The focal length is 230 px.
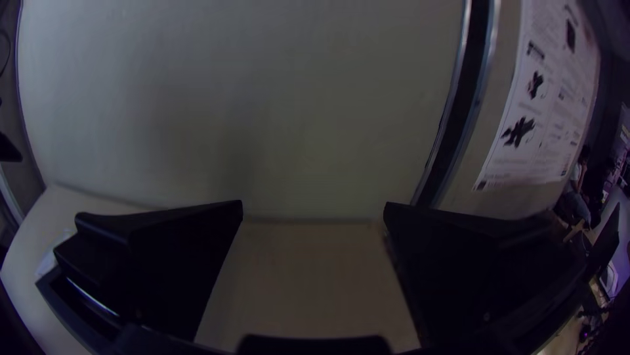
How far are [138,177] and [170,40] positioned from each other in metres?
0.360

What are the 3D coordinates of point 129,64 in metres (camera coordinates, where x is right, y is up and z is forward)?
(-0.391, 0.182, 0.333)

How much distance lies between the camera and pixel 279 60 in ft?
1.245

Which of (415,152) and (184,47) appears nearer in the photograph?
(184,47)

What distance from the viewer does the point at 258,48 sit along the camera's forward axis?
14.37 inches

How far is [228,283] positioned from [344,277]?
235mm

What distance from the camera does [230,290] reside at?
0.347 meters

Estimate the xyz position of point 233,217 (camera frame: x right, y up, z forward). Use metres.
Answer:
(-0.036, -0.030, 0.094)

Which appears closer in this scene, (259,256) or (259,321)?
(259,321)

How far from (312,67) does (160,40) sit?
310 mm

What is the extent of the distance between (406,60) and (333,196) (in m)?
0.348

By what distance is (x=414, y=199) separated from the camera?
56.5 cm

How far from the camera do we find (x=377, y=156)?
49.2 centimetres

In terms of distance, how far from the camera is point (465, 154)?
0.501 m

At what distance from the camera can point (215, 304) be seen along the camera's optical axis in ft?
1.028

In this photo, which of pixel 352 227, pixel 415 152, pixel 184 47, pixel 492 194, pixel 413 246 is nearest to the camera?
pixel 413 246

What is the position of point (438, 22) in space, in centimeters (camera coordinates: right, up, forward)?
(25.7, 26.2, 35.8)

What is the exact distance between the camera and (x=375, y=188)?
0.534 meters

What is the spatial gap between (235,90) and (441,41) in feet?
1.407

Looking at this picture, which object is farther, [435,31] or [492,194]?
[492,194]

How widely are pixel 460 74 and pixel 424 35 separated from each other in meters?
0.128

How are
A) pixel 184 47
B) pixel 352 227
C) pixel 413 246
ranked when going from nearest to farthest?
pixel 413 246, pixel 184 47, pixel 352 227

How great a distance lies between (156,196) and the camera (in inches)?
19.22
